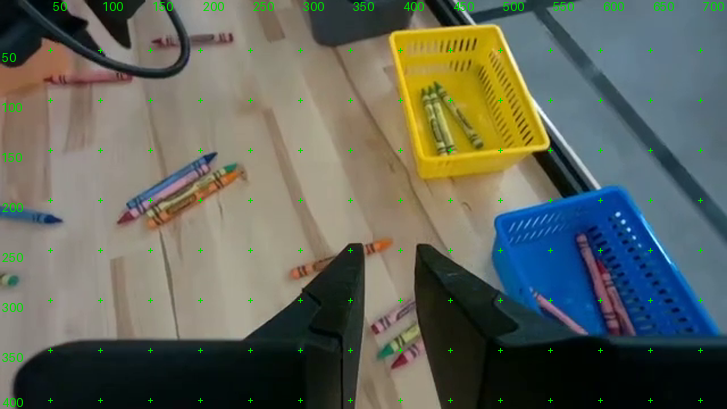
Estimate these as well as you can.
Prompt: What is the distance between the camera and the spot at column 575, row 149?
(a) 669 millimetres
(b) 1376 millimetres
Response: (b) 1376 millimetres

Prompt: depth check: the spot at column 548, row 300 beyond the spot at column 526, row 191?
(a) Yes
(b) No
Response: (b) No

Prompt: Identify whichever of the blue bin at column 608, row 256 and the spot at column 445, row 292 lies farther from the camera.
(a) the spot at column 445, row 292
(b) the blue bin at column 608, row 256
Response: (b) the blue bin at column 608, row 256

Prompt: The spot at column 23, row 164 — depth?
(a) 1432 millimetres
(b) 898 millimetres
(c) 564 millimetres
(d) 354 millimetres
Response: (d) 354 millimetres

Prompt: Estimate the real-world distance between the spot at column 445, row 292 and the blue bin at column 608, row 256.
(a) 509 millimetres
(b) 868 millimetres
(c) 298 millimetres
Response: (c) 298 millimetres

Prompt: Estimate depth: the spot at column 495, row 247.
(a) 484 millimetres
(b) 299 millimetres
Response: (b) 299 millimetres

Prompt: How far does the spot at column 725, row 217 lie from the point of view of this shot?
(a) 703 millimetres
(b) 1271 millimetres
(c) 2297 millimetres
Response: (b) 1271 millimetres

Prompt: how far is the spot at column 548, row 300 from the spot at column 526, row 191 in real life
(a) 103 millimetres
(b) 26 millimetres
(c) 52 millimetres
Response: (a) 103 millimetres

